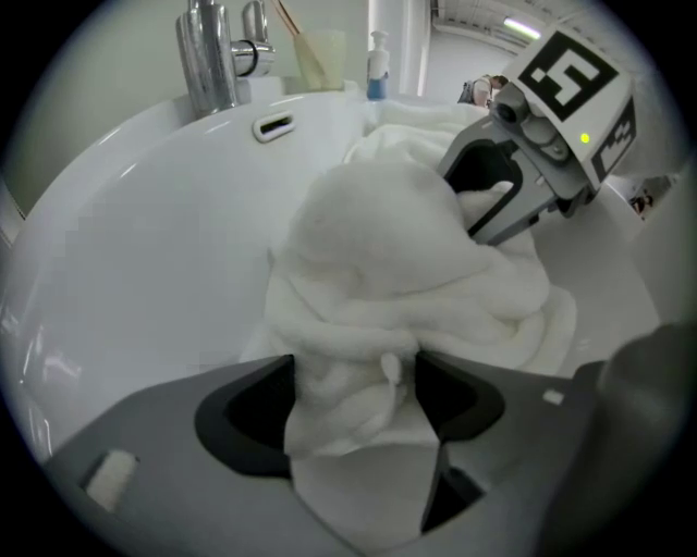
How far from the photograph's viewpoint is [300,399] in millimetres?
99

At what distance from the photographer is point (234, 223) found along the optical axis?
0.104 m

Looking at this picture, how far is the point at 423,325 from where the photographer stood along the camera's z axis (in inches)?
3.94

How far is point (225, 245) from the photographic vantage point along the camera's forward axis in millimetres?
101

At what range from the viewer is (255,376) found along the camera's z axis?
6.9 centimetres

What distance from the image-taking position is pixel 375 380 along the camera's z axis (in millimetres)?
95

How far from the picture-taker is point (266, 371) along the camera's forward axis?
7.6 cm

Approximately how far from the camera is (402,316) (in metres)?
0.103

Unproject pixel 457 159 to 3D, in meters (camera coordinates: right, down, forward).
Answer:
(0.109, -0.121, 0.128)

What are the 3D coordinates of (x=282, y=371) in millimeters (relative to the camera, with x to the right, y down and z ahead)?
(-42, 58, 87)

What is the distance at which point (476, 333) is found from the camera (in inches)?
3.71

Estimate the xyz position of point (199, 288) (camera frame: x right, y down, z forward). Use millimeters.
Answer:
(-107, 8, 90)
